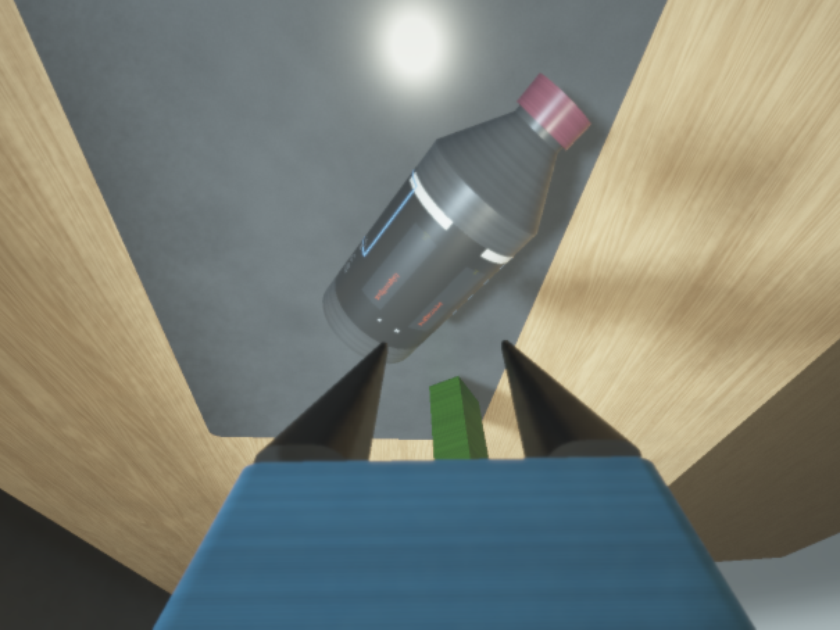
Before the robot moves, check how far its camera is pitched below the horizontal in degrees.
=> 47
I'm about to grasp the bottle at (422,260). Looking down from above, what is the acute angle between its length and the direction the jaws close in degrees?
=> 50
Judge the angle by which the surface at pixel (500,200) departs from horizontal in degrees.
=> 34
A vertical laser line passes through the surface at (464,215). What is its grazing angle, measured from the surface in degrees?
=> 67
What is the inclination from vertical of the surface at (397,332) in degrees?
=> 86
